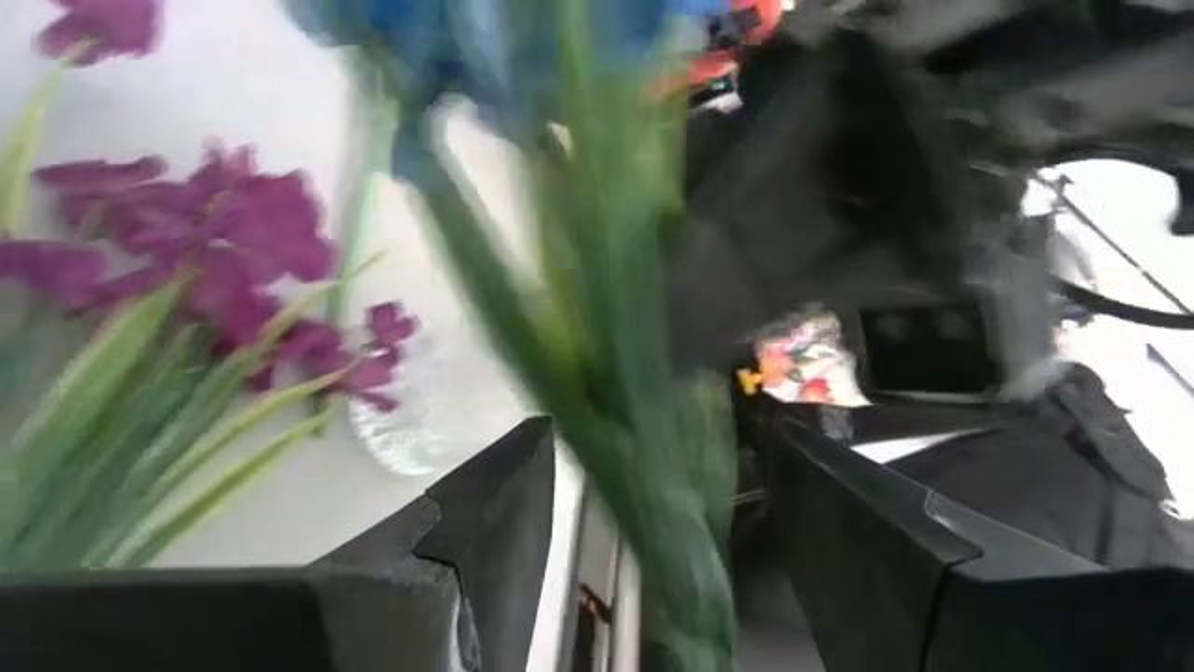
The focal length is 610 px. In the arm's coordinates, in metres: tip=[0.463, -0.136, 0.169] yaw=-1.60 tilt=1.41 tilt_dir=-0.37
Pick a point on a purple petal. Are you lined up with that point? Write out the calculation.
Purple petal: at (81, 176)
Spot straight below the gripper: (658, 447)
Offset right in the image ≈ -0.078 m
Offset up in the image ≈ 0.104 m
Image right, in the arm's axes = (cos(yaw), sin(yaw)) = (cos(-1.60), sin(-1.60)) = (-0.029, -1.000)
Image up, in the arm's axes = (-sin(yaw), cos(yaw)) = (1.000, -0.029)
Move = offset right × image right + offset up × image up = -0.078 × (-0.029, -1.000) + 0.104 × (1.000, -0.029) = (0.106, 0.075) m
New position = tip + move = (0.463, -0.136) + (0.106, 0.075) = (0.569, -0.061) m
Length of the move = √(0.106² + 0.075²) = 0.130 m
Lined up (within 0.02 m)? 0.130 ≥ 0.02, so no
